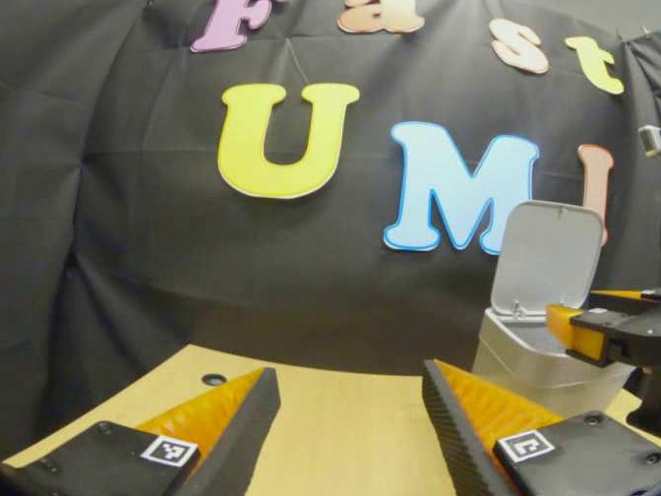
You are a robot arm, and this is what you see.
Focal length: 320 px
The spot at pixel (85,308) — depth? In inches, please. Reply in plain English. It's roughly 30.8 inches from the lens.
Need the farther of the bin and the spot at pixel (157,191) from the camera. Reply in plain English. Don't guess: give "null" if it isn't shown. That's the spot at pixel (157,191).
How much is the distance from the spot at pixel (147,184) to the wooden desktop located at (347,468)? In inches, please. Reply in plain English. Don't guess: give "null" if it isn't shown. 33.0 inches or so.
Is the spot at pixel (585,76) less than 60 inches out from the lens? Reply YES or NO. YES
